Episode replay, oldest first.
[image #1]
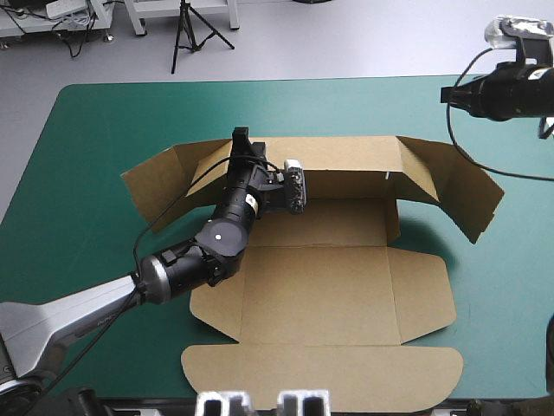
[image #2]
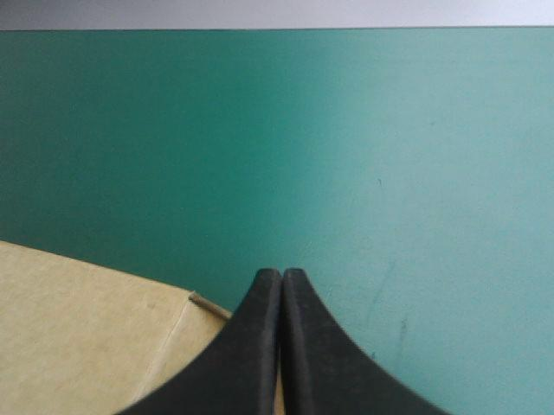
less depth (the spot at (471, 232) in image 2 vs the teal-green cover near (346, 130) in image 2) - the spot at (471, 232) in image 2
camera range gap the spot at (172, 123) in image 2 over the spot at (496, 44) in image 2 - 7.7cm
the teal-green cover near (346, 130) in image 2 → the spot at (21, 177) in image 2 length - 44.0cm
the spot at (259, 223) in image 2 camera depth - 46.4cm
